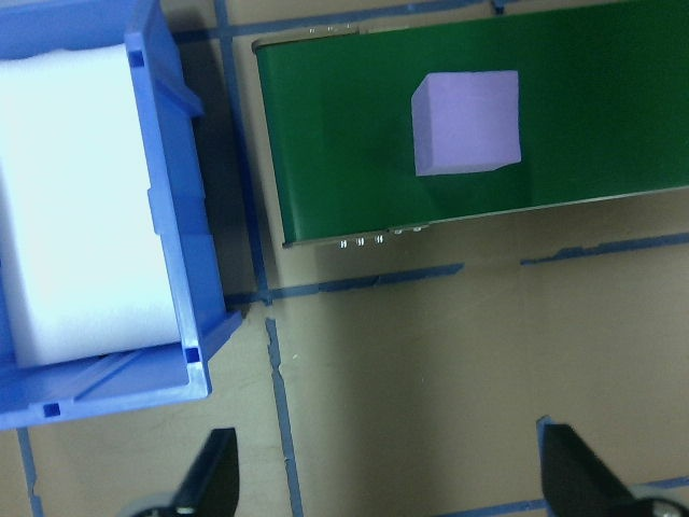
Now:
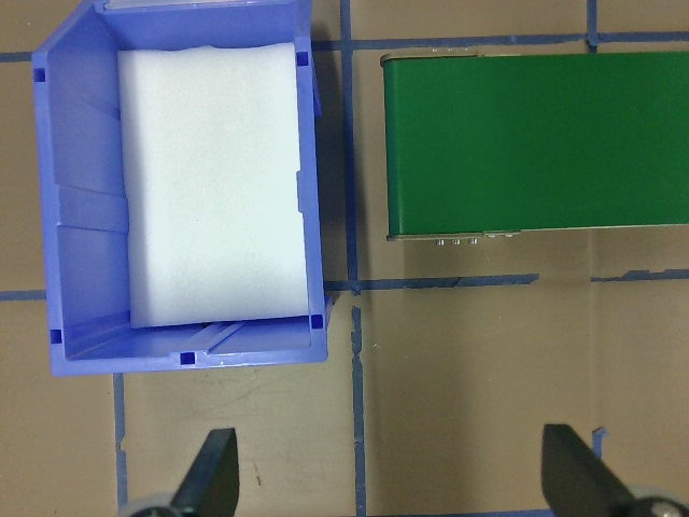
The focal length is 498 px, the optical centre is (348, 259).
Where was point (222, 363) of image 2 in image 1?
[93, 411]
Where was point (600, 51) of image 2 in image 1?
[506, 13]
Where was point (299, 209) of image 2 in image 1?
[156, 231]
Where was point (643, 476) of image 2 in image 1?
hidden
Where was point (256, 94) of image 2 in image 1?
[124, 97]
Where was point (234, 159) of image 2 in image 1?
[108, 173]
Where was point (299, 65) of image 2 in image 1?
[135, 66]
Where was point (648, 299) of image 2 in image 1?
[582, 278]
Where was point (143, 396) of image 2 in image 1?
[52, 437]
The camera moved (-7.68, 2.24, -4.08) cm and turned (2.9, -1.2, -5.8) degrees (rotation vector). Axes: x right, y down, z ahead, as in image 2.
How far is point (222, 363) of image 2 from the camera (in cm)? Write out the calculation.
Match in image 1: (93, 411)
Lens distortion: small
Without the rotation = (93, 411) rotated by (-2.9, 1.2, 5.8) degrees = (87, 411)
Shift in x = 87 - 222 = -135 px
Pixels from centre = 87 - 348 = -261 px
Depth = (focal length * move right - pixels from centre * move ahead) / shift = (498 * (-7.68) - (-261) * (-4.08)) / (-135) = (-3824.64 - 1064.88) / (-135) = -4889.52 / (-135) = 36.2 cm
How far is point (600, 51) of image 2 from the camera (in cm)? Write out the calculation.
Match in image 1: (506, 13)
Lens distortion: small
Without the rotation = (506, 13) rotated by (-2.9, 1.2, 5.8) degrees = (536, 59)
Shift in x = 536 - 600 = -64 px
Pixels from centre = 536 - 348 = 188 px
Depth = (focal length * move right - pixels from centre * move ahead) / shift = (498 * (-7.68) - 188 * (-4.08)) / (-64) = (-3824.64 - (-767.04)) / (-64) = -3057.6 / (-64) = 47.8 cm
